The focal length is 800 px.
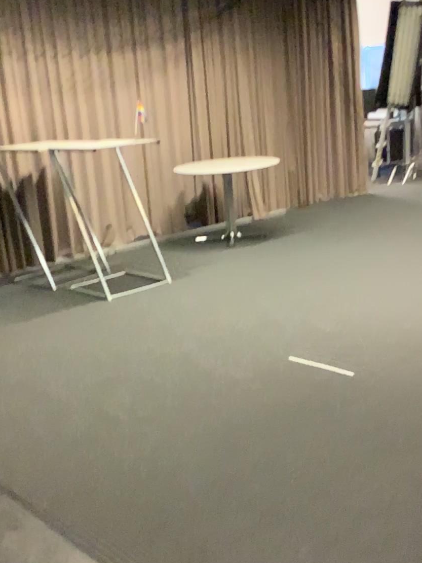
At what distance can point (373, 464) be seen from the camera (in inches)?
122

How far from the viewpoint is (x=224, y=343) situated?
4701 mm

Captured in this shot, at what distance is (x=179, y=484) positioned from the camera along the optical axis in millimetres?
3067

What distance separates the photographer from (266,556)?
2.56 meters

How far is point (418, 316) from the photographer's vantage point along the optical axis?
4858 mm

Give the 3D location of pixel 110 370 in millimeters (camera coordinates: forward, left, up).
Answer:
(4382, 546, -484)

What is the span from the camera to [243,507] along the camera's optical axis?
2866 mm

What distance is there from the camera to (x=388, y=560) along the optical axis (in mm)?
2499

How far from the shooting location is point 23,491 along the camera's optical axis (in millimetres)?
3110

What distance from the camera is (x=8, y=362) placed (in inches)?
180
